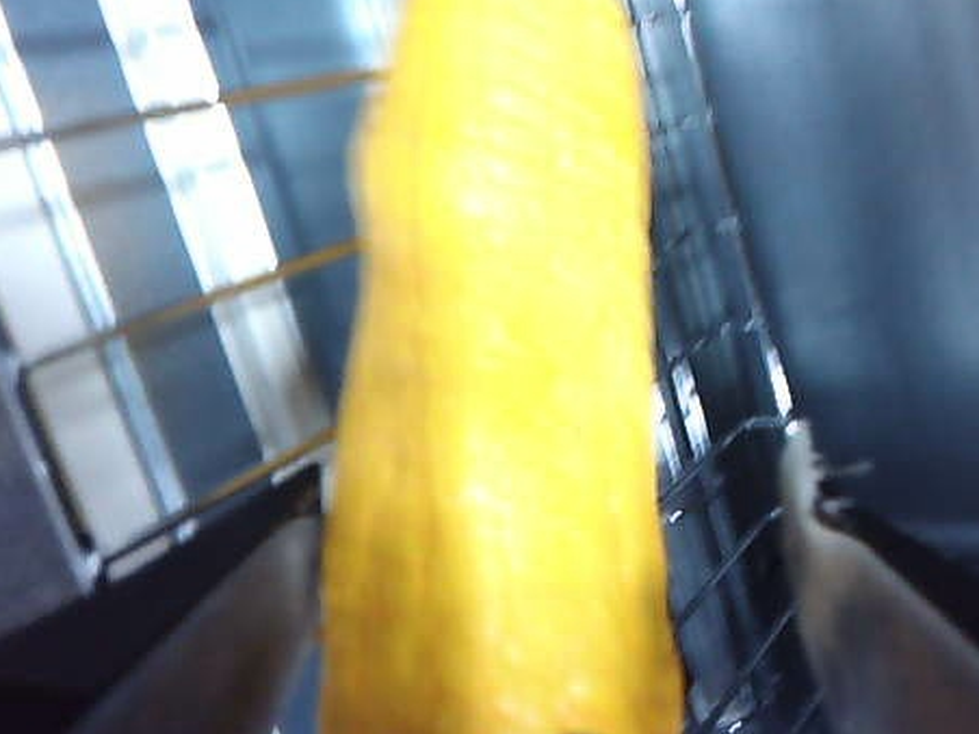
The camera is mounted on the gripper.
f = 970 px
* **side shift to align with the corn at (492,414):** 0.8 centimetres left
* **EE-frame vertical error the corn at (492,414):** 1.9 centimetres up
* **camera-to-corn at (492,414) distance:** 11.4 centimetres
